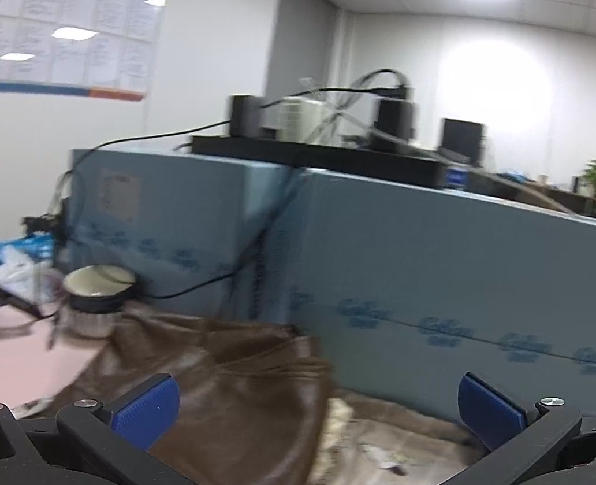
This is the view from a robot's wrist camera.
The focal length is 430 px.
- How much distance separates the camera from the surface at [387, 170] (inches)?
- 18.2 in
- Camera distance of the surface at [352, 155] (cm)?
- 48.5 cm
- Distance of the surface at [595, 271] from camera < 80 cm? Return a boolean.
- true
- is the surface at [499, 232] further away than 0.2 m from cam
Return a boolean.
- true
